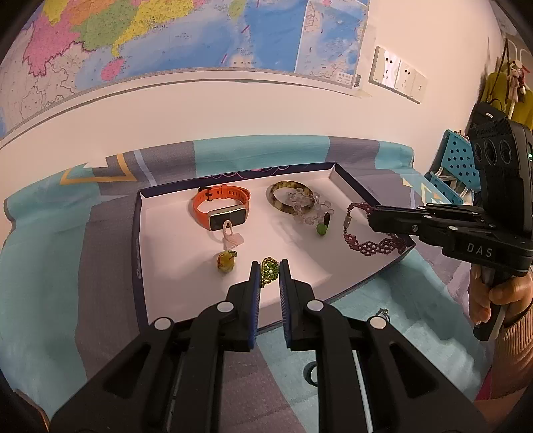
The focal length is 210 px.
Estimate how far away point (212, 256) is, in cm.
19.7
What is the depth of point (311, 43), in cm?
24.0
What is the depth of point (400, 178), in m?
0.394
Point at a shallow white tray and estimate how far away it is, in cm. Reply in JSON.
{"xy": [157, 240], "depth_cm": 19.8}
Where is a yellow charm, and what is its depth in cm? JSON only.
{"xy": [227, 261], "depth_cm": 18.5}
